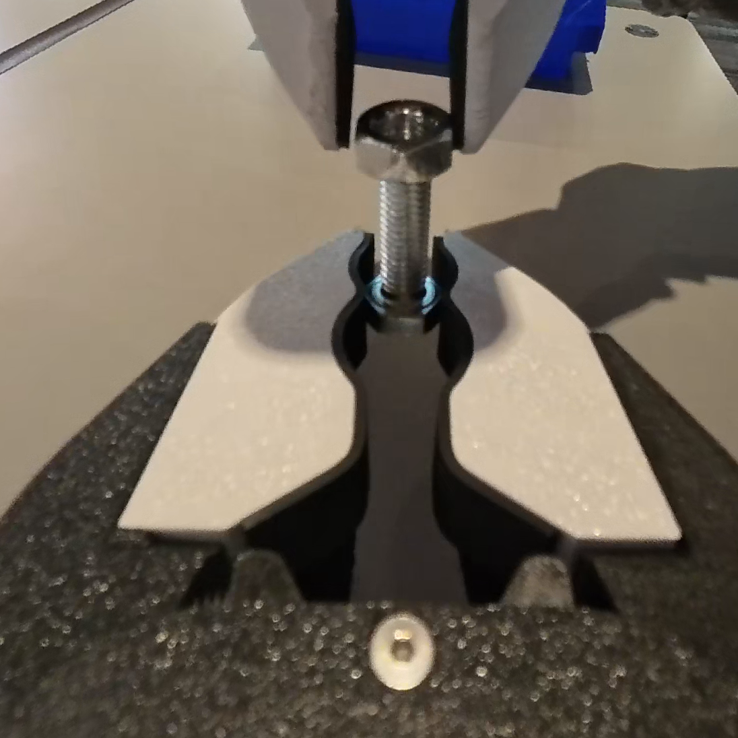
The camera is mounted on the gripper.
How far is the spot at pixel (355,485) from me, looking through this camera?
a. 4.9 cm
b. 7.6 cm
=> b.
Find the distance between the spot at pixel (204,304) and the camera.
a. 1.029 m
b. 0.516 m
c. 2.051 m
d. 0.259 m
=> d.
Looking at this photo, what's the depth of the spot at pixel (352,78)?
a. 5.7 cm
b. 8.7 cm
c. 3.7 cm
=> b.
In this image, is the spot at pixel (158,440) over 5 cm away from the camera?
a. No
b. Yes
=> b.
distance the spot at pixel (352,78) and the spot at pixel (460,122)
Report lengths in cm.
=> 2.0 cm.
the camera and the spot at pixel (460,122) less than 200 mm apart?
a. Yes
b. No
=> a.
